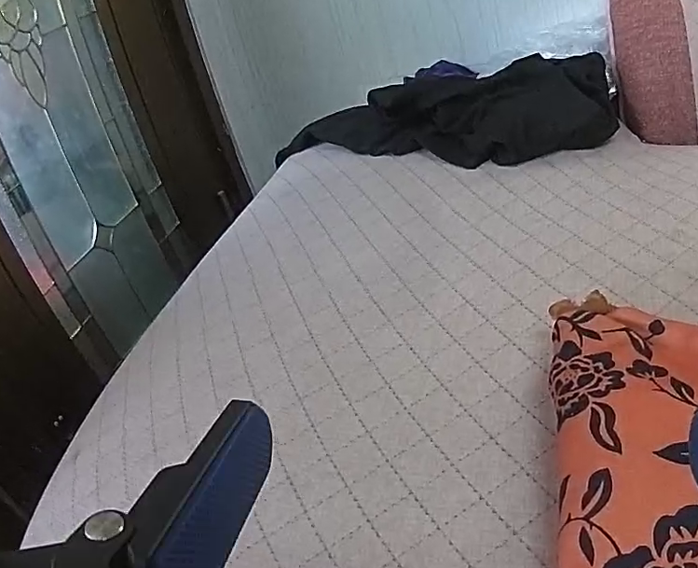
### How distant is the surface at (614, 297) from the surface at (590, 7)? Roughly is fine.
Straight line: 29 inches.

### what depth is the surface at (458, 416) at
Roughly is fine.
I'd say 16 inches.

### Who's closer to the camera, the surface at (614, 297) or the surface at (590, 7)?
Going with the surface at (614, 297).

### depth from camera for the surface at (687, 25)
Roughly is fine.
Roughly 26 inches from the viewpoint.

### What's the range from the camera to the surface at (336, 58)? Roughly is fine.
Roughly 49 inches from the viewpoint.

### The surface at (458, 416) and the surface at (687, 25): distance? Roughly is fine.
Just about 26 inches.

### does the surface at (335, 154) sit further than 10 inches away from the lens
Answer yes or no.
Yes

### For the log: distance between the surface at (336, 58) and the surface at (496, 336)? Roughly is fine.
About 38 inches.

